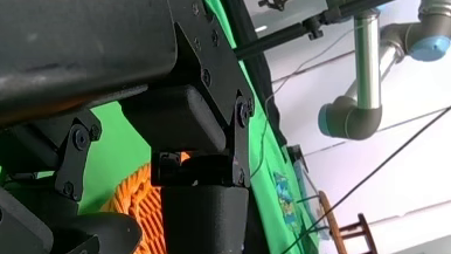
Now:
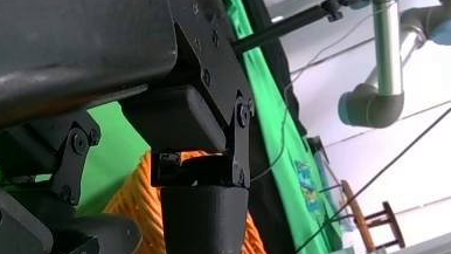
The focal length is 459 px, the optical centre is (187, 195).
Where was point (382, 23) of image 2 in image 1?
[363, 39]
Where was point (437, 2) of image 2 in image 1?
[416, 19]
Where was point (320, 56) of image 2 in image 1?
[303, 67]
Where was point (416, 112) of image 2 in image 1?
[394, 125]
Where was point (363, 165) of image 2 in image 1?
[341, 177]
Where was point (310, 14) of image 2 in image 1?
[291, 32]
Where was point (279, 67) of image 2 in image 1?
[262, 78]
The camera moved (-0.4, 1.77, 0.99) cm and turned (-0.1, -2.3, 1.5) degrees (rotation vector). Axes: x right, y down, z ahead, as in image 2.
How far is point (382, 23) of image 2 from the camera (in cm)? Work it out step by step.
Match in image 1: (363, 39)
Lens distortion: small
Without the rotation = (363, 39) rotated by (0.1, 2.3, -1.5) degrees = (380, 31)
Parallax in y = 31 − 23 = 8 px, too small to triangulate
Depth ≈ 132.0 cm
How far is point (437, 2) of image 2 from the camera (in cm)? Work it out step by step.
Match in image 1: (416, 19)
Lens distortion: small
Without the rotation = (416, 19) rotated by (0.1, 2.3, -1.5) degrees = (435, 8)
Parallax in y = 8 − 2 = 6 px, too small to triangulate
Depth ≈ 155.1 cm
